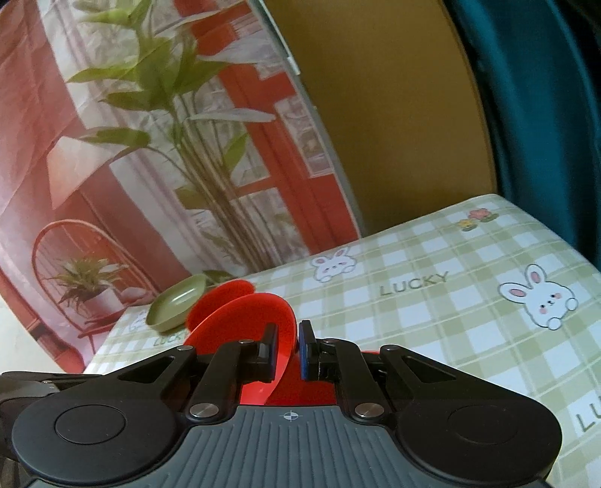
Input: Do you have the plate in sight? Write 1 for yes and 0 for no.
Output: 1
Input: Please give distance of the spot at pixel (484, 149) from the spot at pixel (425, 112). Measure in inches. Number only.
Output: 5.3
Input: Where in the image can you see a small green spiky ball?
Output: Not found.
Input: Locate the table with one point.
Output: (451, 319)
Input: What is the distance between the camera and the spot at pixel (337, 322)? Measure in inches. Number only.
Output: 13.5
